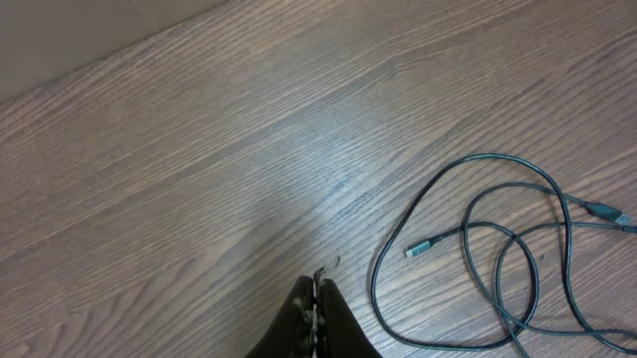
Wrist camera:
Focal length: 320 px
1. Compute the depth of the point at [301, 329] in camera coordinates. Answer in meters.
0.065 meters.
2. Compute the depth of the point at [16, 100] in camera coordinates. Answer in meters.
0.365 meters.
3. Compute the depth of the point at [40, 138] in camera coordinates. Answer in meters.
0.360 meters.
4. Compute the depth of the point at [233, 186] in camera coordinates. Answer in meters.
0.356 meters.
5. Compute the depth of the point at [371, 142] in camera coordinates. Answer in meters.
0.365 meters.
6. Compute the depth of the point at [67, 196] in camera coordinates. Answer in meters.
0.351 meters.
